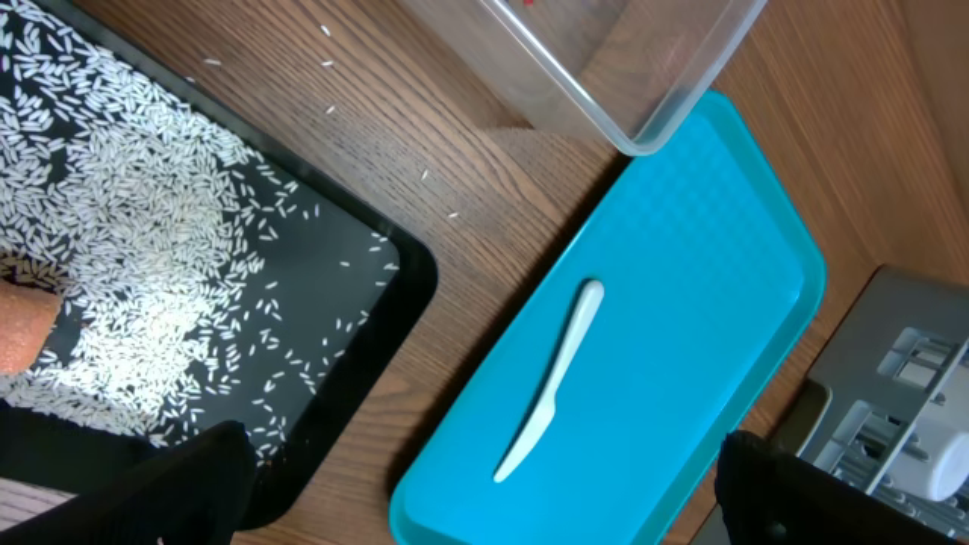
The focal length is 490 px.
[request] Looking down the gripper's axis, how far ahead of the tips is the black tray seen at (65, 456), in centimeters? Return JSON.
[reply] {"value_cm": 10.1}
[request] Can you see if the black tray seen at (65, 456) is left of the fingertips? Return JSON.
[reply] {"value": true}
